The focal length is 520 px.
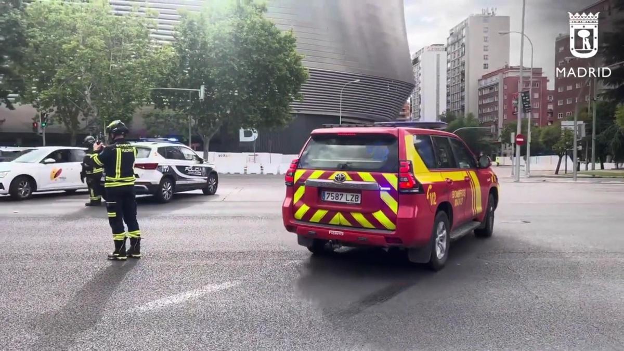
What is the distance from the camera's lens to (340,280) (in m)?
5.75

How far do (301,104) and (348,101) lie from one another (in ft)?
19.3

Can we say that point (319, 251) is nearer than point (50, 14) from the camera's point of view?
Yes

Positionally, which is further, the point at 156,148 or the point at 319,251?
the point at 156,148

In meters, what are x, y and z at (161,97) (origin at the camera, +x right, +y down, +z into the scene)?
(-10.64, -5.51, 36.59)

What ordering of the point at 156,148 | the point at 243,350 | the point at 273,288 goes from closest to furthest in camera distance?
1. the point at 243,350
2. the point at 273,288
3. the point at 156,148

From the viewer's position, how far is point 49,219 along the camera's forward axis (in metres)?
9.98

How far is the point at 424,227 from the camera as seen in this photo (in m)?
5.69

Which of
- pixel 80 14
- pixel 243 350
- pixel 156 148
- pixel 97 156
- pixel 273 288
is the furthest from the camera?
pixel 80 14

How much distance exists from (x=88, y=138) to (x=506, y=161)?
249ft

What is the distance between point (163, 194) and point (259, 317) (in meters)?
9.42

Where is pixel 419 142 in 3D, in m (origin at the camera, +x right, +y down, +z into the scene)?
(1.30, -0.39, 6.21)

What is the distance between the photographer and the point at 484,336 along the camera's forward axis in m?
4.07

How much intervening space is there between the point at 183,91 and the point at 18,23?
1288 cm

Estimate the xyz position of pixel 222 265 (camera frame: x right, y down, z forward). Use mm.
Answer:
(-1097, 1107, 6371)

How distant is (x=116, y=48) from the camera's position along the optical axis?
32.4m

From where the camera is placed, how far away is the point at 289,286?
5.45 metres

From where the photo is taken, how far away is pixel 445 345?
12.7ft

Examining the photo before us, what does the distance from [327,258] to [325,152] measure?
1.49 metres

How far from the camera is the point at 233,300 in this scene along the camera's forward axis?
16.3ft

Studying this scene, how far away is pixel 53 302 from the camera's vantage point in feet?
15.9

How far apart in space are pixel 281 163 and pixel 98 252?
37.8 meters

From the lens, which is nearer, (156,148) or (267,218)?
(267,218)
